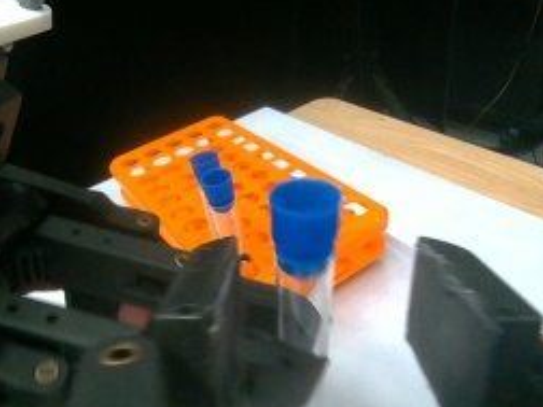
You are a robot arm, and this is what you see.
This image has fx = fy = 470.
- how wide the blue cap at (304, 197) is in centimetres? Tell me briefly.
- Width-wise, the blue cap at (304, 197) comes in at 1.4 cm.
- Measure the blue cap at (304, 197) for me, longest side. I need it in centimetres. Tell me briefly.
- Lengthwise, the blue cap at (304, 197) comes in at around 2.1 cm.
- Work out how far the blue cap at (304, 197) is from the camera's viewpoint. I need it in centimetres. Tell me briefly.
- The distance between the lens and the blue cap at (304, 197) is 10.3 cm.
